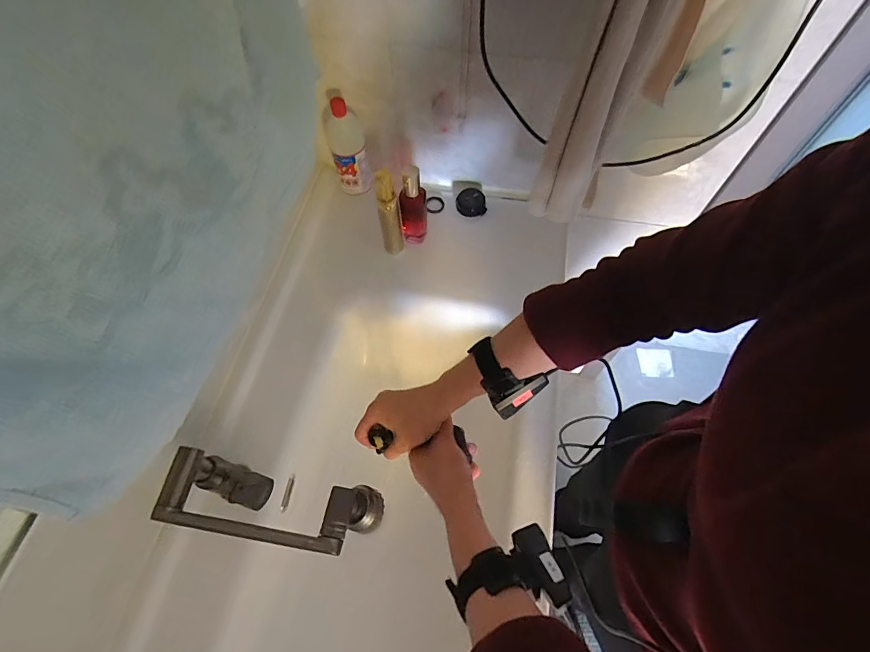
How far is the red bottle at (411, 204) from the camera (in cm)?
74.3
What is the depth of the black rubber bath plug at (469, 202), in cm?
82.8
